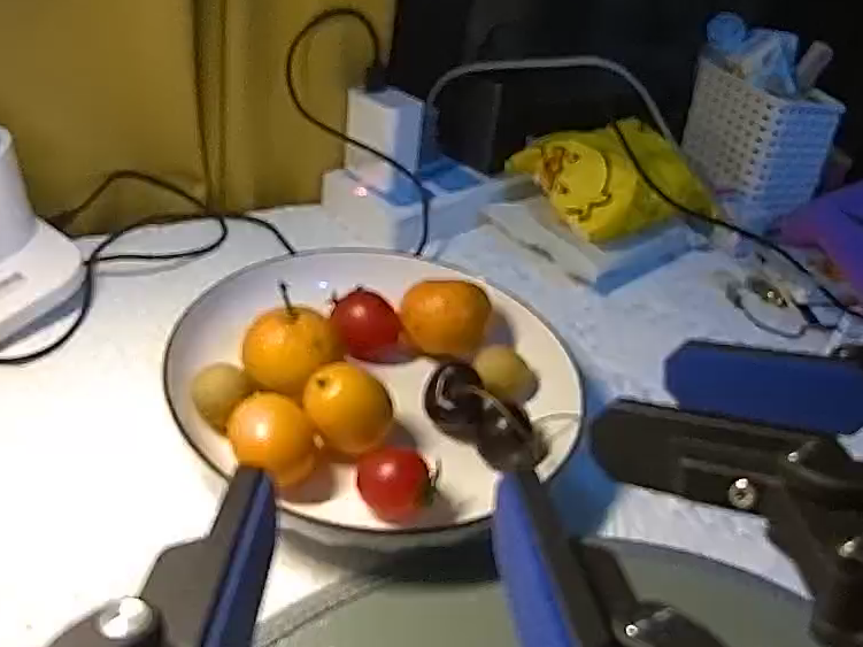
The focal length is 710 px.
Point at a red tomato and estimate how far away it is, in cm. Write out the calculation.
Position in the image: (394, 476)
Opposite edges: (363, 499), (428, 467)
Apparent size = √((428 - 363)² + (499 - 467)²) = 72 px
Actual size ≈ 2.6 cm
Depth = focal length · actual size / apparent size = 710 · 2.6 / 72 = 25.6 cm
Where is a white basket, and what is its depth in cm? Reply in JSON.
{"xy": [759, 149], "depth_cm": 45.6}
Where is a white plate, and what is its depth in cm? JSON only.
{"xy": [215, 336], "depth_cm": 30.7}
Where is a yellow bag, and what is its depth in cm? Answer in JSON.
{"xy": [586, 175], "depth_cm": 41.1}
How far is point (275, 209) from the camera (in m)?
0.449
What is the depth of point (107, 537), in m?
0.234
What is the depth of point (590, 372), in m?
0.345
